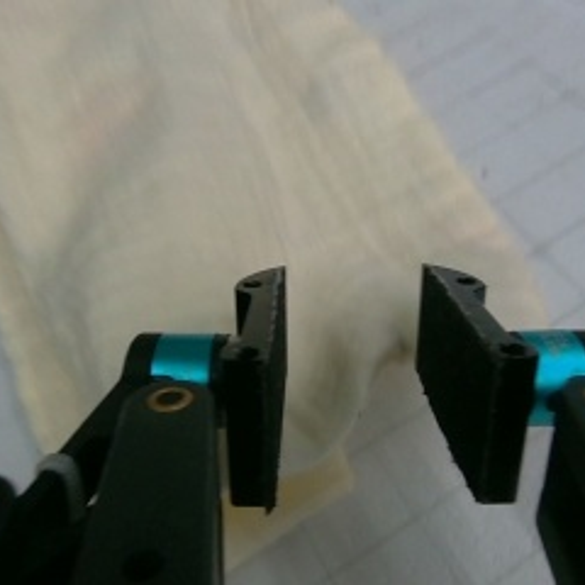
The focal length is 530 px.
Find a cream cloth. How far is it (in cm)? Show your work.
Pixel: (198, 140)
Edge pixels: (0, 326), (391, 65)
Span in pixels = √((391 − 0)² + (326 − 65)²) = 470 px
Real span ≈ 15.4 cm
Depth = focal length × real span / span in pixels = 530 × 15.4 / 470 = 17.4 cm
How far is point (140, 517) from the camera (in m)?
0.05
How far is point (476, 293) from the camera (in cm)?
9.2
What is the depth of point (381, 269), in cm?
14.6
